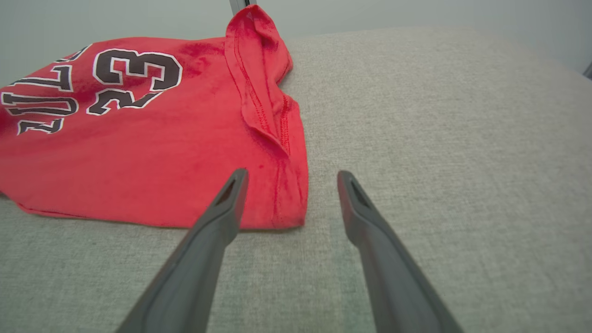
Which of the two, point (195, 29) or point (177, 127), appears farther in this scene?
point (195, 29)

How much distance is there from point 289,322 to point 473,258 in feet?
0.305

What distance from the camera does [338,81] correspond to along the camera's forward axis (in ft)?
0.706

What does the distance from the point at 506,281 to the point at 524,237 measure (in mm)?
27

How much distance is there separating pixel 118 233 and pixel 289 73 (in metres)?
0.196

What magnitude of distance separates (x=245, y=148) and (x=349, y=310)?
0.373 ft

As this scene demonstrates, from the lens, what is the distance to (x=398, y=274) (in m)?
0.063

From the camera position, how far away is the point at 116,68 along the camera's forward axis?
215 mm

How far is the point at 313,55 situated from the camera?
0.870ft

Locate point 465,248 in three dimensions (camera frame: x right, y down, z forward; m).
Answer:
(0.085, 0.042, 0.110)

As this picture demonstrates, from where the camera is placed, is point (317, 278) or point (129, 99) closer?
point (317, 278)

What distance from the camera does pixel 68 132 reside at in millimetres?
190

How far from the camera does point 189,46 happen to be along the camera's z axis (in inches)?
9.79

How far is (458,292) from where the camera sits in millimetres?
100

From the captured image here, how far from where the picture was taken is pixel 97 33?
0.586 meters

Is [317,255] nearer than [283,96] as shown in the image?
Yes

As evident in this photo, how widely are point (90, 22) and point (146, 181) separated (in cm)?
71.2

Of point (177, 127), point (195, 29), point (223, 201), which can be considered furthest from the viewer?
point (195, 29)

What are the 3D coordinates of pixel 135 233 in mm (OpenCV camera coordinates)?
(-94, 41, 131)

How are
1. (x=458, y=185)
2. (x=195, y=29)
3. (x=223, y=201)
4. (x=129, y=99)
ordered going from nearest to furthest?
(x=223, y=201) < (x=458, y=185) < (x=129, y=99) < (x=195, y=29)

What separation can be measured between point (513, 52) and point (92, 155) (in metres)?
0.418

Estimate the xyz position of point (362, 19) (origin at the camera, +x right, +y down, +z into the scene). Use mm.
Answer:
(171, -362, 562)

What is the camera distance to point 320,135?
0.167 metres
